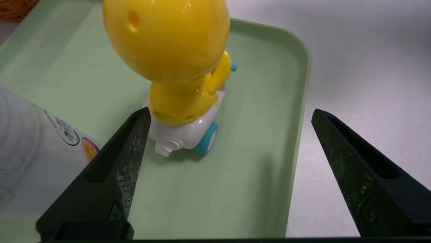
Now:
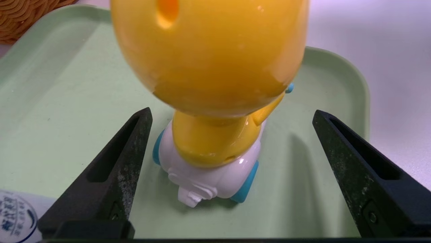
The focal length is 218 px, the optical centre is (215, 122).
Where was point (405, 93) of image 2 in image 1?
[343, 66]
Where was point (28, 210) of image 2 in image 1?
[73, 130]
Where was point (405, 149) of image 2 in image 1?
[337, 106]
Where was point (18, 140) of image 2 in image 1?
[38, 101]
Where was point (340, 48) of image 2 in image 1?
[299, 30]
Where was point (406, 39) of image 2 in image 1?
[350, 24]
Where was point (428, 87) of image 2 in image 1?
[360, 62]
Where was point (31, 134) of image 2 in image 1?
[48, 96]
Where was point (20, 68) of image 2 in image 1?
[31, 42]
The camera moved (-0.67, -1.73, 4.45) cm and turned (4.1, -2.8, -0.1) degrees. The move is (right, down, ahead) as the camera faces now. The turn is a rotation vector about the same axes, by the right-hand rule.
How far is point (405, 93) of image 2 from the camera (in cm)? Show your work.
In image 1: (343, 66)
Lens distortion: small
With the camera's turn undone = (343, 66) rotated by (-4.1, 2.8, 0.1) degrees = (356, 81)
Shift in x = 356 - 405 = -49 px
Pixels from centre = 356 - 215 = 141 px
Depth = (focal length · move right - pixels from centre · move ahead) / shift = (218 · (-0.67) - 141 · 4.45) / (-49) = (-146.06 - 627.45) / (-49) = -773.51 / (-49) = 15.8 cm
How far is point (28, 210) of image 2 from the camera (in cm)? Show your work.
In image 1: (73, 130)
Lens distortion: small
With the camera's turn undone = (73, 130) rotated by (-4.1, 2.8, 0.1) degrees = (87, 145)
Shift in y = 145 - 210 = -65 px
Pixels from centre = 145 - 122 = 23 px
Depth = (focal length · move down - pixels from centre · move ahead) / shift = (218 · (-1.73) - 23 · 4.45) / (-65) = (-377.14 - 102.35) / (-65) = -479.49 / (-65) = 7.4 cm
